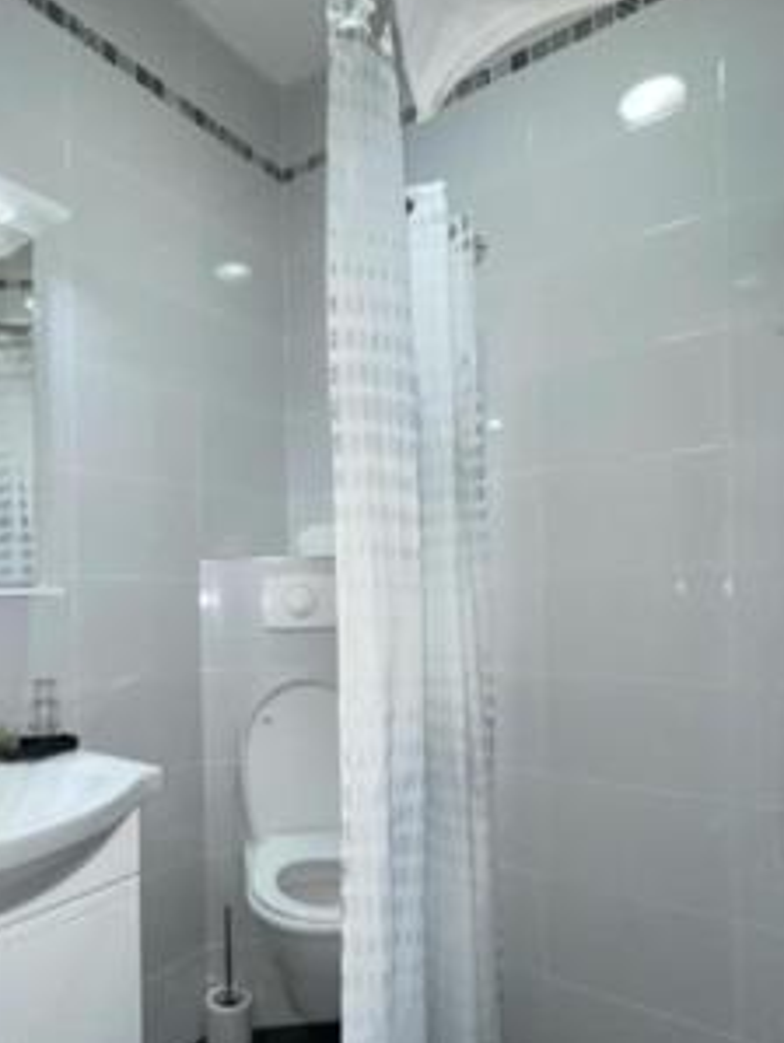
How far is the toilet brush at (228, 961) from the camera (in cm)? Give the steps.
Edges: (228, 904), (228, 1005)
True span parallel to the image plane ≈ 26.7 cm
Span in the image = 1005 - 904 = 101 px
Focal length ≈ 760 px
Distance = focal length × true span / span in the image = 760 × 26.7 / 101 = 200.9 cm
